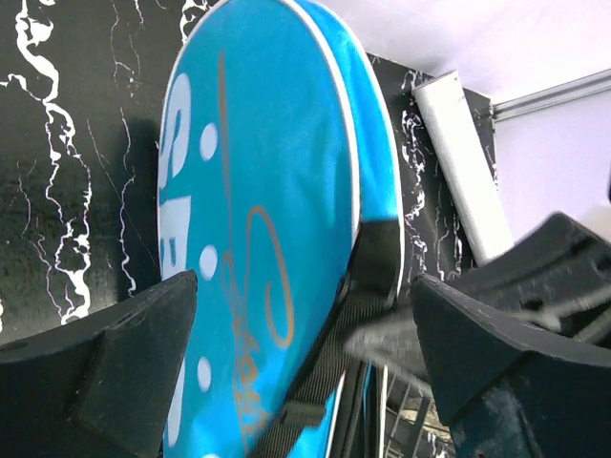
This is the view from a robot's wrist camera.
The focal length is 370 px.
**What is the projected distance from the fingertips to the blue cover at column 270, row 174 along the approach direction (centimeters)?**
Roughly 5.8 centimeters ahead of the tips.

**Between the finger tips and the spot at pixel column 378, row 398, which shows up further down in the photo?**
The spot at pixel column 378, row 398 is further down in the photo.

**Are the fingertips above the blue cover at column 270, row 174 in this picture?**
No.

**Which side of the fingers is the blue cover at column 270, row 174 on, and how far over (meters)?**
0.016 meters left to line up with the blue cover at column 270, row 174.

